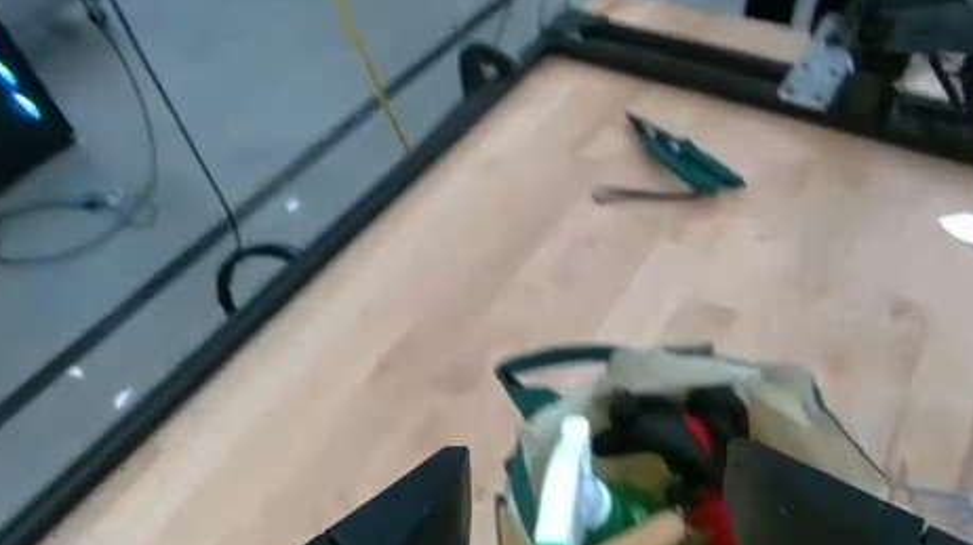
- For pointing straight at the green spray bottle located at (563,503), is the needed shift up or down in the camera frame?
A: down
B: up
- A
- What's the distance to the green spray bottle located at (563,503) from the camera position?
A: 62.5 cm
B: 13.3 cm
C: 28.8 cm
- C
